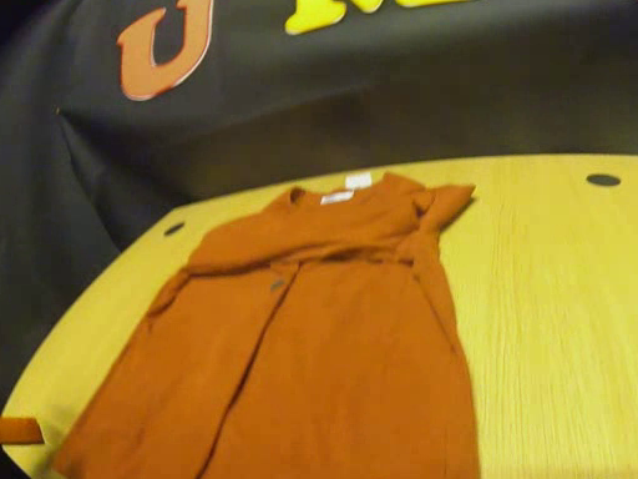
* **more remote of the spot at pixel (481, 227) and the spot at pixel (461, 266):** the spot at pixel (481, 227)
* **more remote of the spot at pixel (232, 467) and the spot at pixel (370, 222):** the spot at pixel (370, 222)
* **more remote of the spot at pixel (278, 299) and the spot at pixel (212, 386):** the spot at pixel (278, 299)
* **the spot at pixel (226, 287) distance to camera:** 512mm
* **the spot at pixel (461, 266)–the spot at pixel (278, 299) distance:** 201mm
